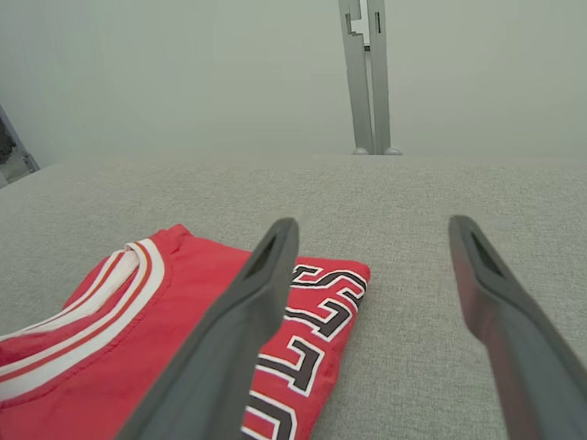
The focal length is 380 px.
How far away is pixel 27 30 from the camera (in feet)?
3.125

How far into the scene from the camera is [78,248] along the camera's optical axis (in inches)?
15.87

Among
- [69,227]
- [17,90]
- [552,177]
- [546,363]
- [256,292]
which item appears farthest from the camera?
[17,90]

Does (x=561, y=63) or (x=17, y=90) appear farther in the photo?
(x=17, y=90)

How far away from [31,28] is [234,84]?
20.82 inches

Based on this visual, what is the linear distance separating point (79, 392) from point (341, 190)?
0.894ft

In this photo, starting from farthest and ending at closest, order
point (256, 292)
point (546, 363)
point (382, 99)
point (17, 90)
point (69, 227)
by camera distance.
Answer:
point (17, 90) → point (382, 99) → point (69, 227) → point (256, 292) → point (546, 363)

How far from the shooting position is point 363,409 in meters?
0.213

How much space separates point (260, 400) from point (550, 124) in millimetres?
708

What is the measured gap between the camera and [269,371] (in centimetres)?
20.4

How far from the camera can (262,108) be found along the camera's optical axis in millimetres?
841

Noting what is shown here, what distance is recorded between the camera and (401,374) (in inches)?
8.74

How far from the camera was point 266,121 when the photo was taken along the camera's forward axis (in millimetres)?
859

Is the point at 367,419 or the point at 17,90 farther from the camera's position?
the point at 17,90

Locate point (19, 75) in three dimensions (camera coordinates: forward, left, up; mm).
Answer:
(1053, 707, 378)

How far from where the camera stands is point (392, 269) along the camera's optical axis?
0.287m

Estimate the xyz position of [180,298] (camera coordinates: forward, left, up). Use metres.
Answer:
(0.262, 0.071, -0.050)

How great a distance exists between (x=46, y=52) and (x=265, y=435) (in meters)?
1.107

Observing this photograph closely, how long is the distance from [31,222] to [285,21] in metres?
0.530

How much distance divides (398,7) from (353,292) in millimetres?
581

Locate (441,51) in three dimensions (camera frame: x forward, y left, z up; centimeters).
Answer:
(62.9, -26.8, 30.7)

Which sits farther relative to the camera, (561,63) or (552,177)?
(561,63)

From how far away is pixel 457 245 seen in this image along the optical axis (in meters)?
0.095
